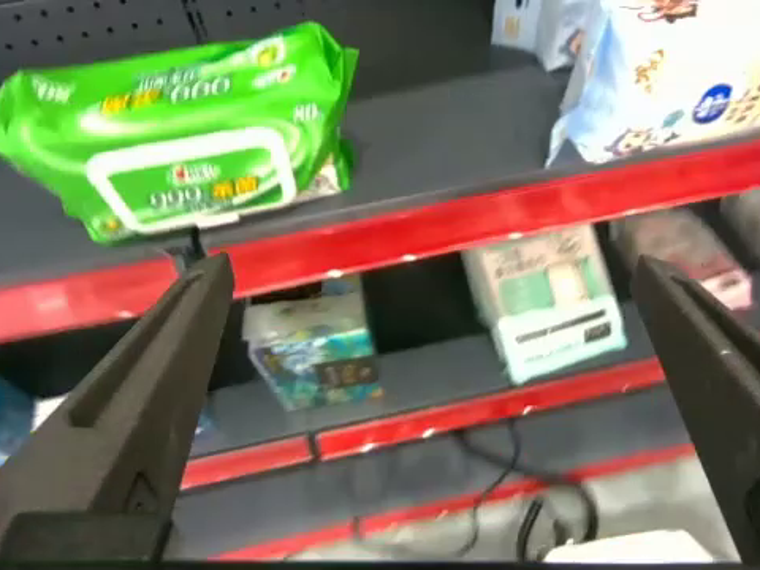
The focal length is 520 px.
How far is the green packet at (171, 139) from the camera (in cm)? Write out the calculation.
True size ≈ 19.3 cm
Edge pixels: (15, 166), (342, 110)
Size in pixels = √((342 - 15)² + (166 - 110)²) = 332 px
Depth = focal length × true size / size in pixels = 520 × 19.3 / 332 = 30.2 cm
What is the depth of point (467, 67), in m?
0.463
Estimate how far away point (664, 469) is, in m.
1.256
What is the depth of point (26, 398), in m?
0.682
